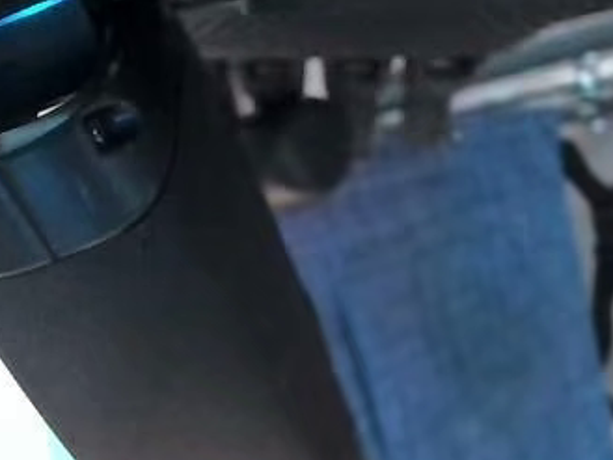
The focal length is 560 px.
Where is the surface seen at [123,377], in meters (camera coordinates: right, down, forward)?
(-0.023, 0.019, 0.070)

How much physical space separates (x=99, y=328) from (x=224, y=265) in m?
0.017

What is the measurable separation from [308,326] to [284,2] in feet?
0.135

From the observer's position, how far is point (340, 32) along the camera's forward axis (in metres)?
0.080

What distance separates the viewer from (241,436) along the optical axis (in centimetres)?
7.6

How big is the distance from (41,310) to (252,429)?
0.103 ft

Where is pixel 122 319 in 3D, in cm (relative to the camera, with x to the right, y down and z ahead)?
(-2.2, 1.1, 6.6)

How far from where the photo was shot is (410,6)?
7.1 centimetres

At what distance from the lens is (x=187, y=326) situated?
0.222ft

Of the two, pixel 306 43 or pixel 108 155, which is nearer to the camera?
pixel 108 155

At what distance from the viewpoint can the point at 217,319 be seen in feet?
0.222

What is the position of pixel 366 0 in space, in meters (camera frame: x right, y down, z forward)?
(0.007, -0.027, 0.068)

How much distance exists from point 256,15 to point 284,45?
14 mm

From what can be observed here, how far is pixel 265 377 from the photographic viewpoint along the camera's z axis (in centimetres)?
7.2

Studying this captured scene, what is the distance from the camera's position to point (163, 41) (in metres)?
0.061

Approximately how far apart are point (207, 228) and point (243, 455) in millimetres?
34

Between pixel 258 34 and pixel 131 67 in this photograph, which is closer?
pixel 131 67

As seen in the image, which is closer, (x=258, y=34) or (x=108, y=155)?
(x=108, y=155)

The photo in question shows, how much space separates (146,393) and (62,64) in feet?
0.135

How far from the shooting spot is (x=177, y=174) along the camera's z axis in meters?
0.062

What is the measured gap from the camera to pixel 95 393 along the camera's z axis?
0.235 ft
